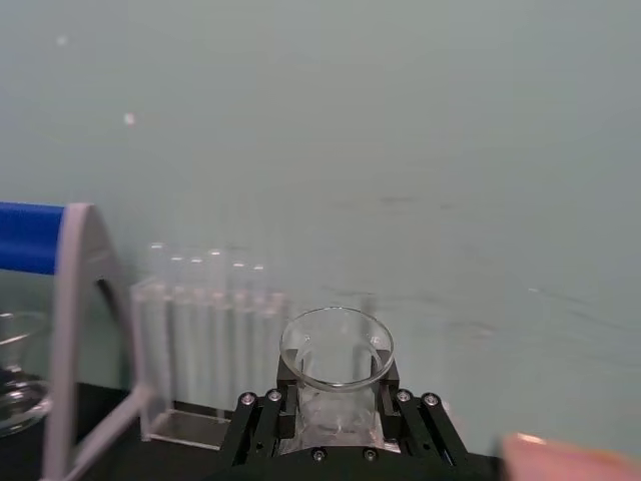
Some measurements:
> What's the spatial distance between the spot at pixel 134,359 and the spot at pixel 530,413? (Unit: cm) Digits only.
47.3
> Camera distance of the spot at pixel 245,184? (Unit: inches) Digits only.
17.2
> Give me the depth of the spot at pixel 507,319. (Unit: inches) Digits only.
16.1
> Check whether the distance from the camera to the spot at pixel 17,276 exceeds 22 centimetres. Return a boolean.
true
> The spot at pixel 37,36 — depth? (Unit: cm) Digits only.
45.4
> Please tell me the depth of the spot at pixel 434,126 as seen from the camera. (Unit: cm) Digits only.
38.0
